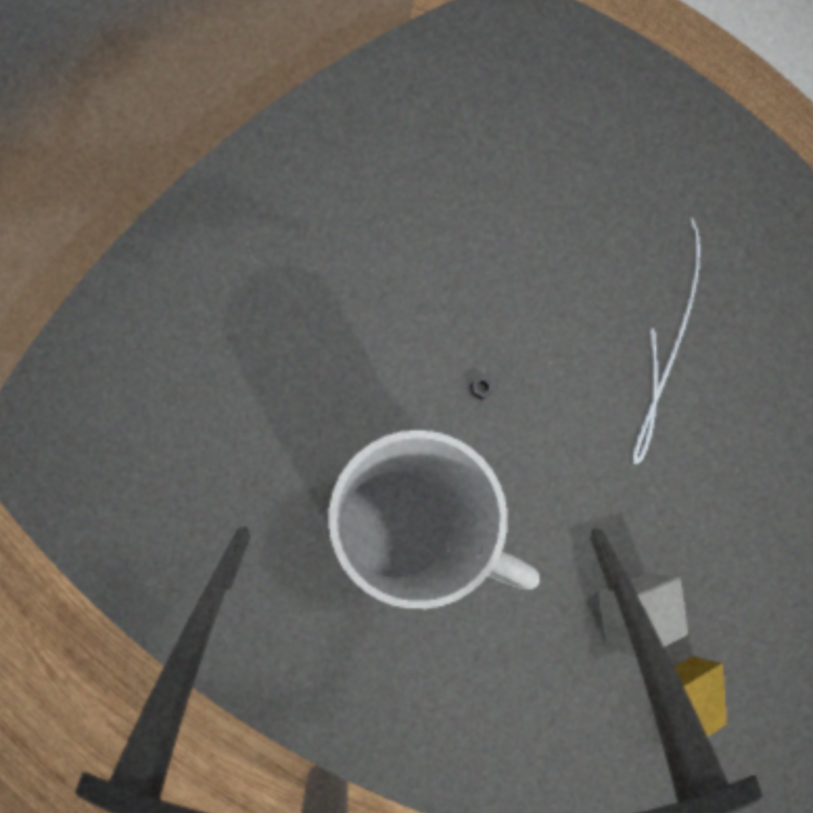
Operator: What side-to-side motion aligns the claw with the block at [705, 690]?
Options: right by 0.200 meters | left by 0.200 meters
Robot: right by 0.200 meters
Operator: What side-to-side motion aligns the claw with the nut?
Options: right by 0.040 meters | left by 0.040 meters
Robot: right by 0.040 meters
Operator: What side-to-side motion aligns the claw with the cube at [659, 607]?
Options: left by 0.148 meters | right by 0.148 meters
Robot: right by 0.148 meters
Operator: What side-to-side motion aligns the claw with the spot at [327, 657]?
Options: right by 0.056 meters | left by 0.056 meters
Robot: left by 0.056 meters
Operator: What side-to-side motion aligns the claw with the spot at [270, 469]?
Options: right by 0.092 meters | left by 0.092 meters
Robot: left by 0.092 meters
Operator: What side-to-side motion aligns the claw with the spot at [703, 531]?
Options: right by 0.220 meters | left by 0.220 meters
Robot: right by 0.220 meters
